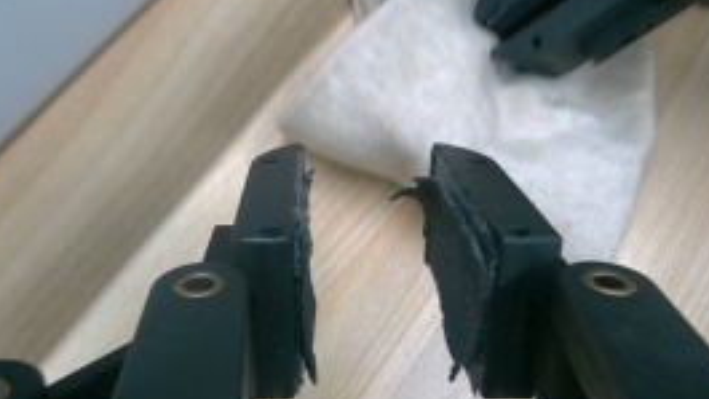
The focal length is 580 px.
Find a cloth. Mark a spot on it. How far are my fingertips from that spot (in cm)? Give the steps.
Where the fingertips would meet: pixel (378, 214), depth ≈ 11.2 cm
Cloth: pixel (482, 111), depth ≈ 13.7 cm
Ahead = object depth - fingertip depth = 13.7 - 11.2 = 2.5 cm
Right of the fingertips ≈ 2.7 cm
Down from the fingertips ≈ -2.4 cm
Total distance = √(ahead² + right² + down²) = √(2.5² + 2.7² + (-2.4)²) = 4.4 cm
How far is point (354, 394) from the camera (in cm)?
14.1
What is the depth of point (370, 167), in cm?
14.2
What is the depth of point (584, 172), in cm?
13.4
